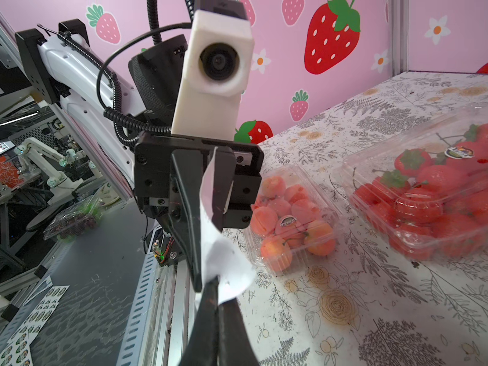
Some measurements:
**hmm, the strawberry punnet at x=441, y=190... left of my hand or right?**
right

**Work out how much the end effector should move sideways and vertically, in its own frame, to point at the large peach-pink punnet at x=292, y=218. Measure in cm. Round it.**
right: 11 cm / down: 10 cm

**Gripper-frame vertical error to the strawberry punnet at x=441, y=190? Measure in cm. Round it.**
down: 3 cm

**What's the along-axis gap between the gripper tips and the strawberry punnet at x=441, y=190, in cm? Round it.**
15 cm

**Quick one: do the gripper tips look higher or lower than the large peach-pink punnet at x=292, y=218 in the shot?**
lower

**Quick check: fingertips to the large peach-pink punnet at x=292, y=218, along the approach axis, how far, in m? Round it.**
0.19 m

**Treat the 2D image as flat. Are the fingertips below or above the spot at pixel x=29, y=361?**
above

